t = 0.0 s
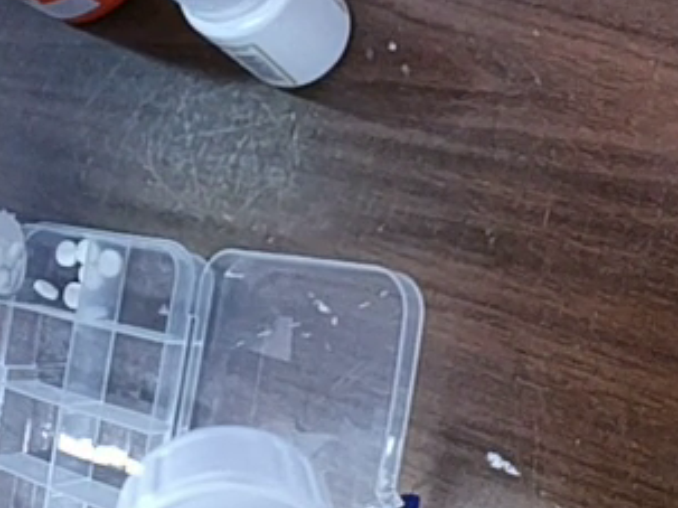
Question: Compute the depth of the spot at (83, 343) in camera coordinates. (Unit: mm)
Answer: roughly 224 mm

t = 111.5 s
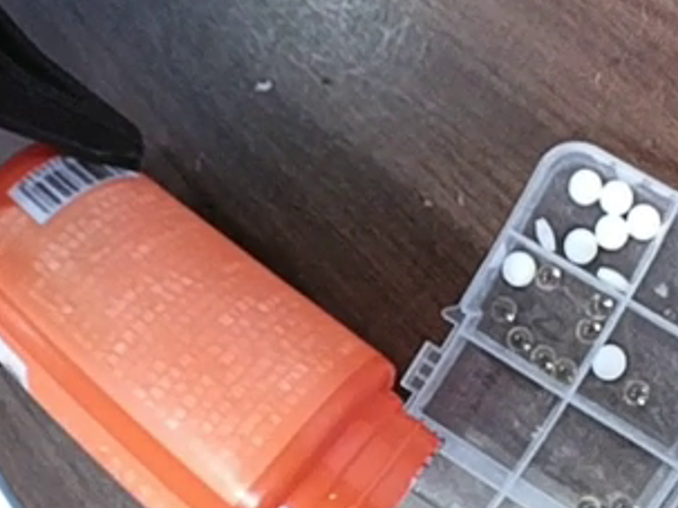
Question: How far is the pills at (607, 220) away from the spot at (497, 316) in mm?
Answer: roughly 35 mm

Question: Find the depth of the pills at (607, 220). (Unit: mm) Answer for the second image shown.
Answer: roughly 176 mm

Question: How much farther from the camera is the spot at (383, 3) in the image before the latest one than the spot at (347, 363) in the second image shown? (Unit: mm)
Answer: 69 mm

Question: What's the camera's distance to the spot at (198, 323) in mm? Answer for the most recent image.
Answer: roughly 134 mm

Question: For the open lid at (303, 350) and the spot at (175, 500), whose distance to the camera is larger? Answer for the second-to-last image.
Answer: the open lid at (303, 350)

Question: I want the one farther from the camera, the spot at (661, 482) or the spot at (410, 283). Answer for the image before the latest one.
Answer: the spot at (410, 283)

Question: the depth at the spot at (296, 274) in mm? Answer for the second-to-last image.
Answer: roughly 204 mm

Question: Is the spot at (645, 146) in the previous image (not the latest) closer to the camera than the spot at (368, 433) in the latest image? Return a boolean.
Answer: false

